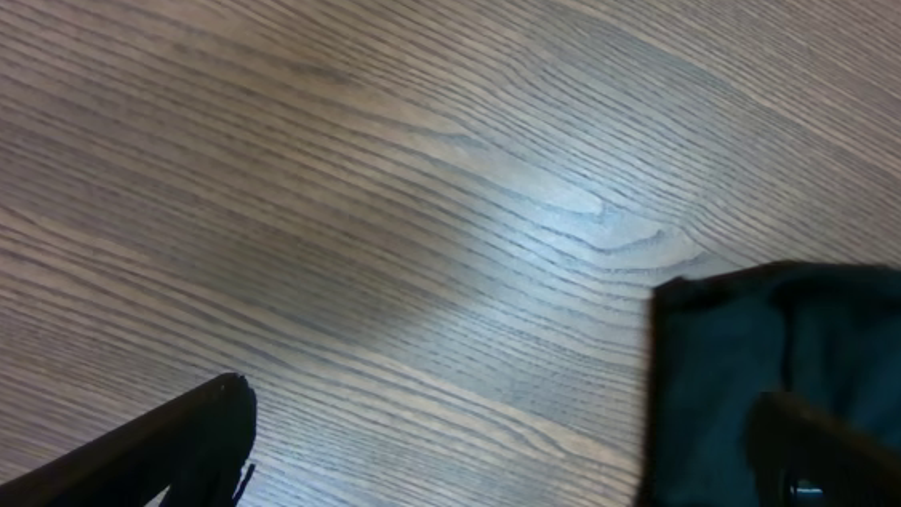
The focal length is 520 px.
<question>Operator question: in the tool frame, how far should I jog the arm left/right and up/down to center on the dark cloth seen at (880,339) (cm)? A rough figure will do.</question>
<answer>To line the gripper up with the dark cloth seen at (880,339) in its own frame, it should move 23cm to the right and 13cm down.</answer>
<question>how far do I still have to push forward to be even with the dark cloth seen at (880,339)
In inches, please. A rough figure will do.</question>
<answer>I'd say 7in.</answer>
